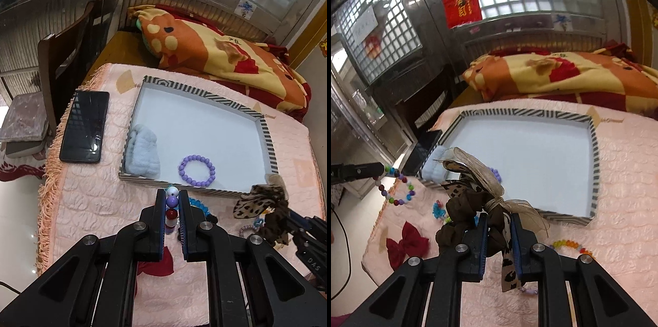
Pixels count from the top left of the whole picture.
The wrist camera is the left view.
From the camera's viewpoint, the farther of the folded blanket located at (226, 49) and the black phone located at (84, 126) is the folded blanket.
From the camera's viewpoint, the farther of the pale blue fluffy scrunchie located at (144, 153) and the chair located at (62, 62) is the chair.
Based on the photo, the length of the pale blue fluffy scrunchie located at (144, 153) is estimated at 82 mm.
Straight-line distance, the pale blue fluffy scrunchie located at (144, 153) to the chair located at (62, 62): 335 mm.
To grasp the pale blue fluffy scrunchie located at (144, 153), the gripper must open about 52 mm.
